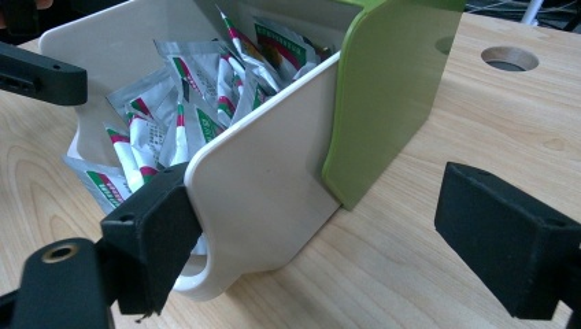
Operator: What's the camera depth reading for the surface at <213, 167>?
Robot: 8 cm
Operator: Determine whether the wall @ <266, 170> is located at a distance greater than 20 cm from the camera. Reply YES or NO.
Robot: NO
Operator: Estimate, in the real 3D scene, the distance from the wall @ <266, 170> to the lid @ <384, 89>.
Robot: 8 cm
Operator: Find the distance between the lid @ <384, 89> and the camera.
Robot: 14 cm
